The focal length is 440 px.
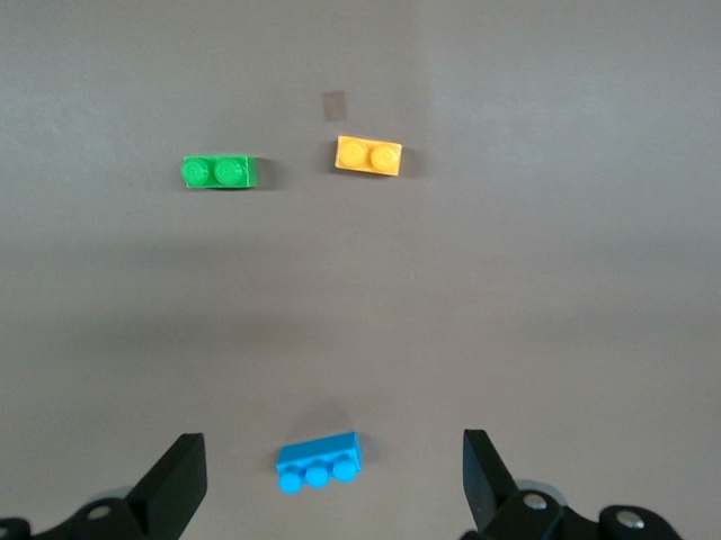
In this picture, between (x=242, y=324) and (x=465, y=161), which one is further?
(x=242, y=324)

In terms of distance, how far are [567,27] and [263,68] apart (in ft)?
1.033

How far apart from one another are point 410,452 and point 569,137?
41.3 centimetres

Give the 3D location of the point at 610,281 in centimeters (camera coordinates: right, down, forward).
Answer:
(28.4, 0.8, 50.1)

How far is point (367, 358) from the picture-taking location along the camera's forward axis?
51.7cm

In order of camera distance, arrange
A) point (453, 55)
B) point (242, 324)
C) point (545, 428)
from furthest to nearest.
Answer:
point (545, 428) > point (242, 324) > point (453, 55)

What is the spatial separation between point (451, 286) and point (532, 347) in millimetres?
125

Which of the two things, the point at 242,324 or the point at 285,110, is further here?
the point at 242,324

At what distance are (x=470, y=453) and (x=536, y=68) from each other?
0.438 m

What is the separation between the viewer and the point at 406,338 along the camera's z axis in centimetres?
51.2

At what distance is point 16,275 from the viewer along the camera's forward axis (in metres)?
0.488

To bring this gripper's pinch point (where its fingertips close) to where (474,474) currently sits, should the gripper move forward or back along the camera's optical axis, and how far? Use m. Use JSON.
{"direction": "back", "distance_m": 0.030}

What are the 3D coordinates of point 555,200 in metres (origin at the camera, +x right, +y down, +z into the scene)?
(0.212, -0.082, 0.481)

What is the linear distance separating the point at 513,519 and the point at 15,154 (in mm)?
573

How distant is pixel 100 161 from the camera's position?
464 millimetres

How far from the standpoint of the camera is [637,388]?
53.0 cm

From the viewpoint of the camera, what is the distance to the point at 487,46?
446mm

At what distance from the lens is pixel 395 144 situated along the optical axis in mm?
431

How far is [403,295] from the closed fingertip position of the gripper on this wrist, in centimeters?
34.4

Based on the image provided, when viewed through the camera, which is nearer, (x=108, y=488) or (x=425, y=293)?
(x=425, y=293)

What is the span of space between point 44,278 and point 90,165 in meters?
0.141

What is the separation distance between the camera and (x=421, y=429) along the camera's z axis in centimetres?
53.9

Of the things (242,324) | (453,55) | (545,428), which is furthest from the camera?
(545,428)

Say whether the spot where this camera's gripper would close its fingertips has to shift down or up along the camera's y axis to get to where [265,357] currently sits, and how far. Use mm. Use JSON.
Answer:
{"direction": "down", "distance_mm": 35}

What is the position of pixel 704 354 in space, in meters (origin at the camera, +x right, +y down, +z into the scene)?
(0.410, 0.097, 0.521)

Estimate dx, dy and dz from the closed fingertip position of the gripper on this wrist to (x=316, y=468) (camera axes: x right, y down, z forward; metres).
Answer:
(-0.044, 0.158, 0.330)

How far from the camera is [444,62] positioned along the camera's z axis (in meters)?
0.449
